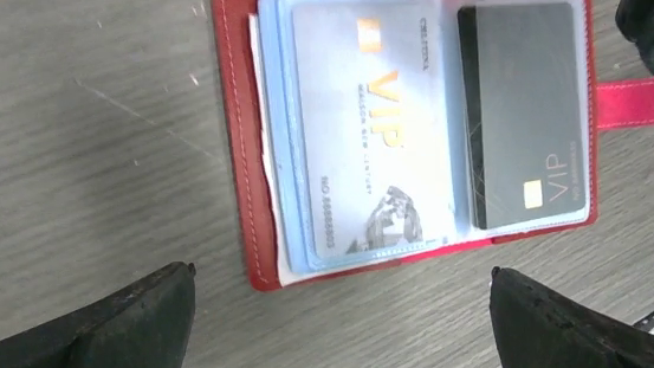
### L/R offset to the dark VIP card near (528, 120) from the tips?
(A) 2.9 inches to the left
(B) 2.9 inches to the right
(B)

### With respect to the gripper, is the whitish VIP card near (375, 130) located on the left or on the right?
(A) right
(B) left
(A)

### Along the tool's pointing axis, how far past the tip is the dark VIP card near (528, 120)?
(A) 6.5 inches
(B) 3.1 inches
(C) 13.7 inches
(B)

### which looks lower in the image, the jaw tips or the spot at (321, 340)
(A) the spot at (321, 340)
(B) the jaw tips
(A)

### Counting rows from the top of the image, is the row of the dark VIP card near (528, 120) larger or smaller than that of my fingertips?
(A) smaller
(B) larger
(A)

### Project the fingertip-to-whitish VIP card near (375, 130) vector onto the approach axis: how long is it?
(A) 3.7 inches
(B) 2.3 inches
(B)

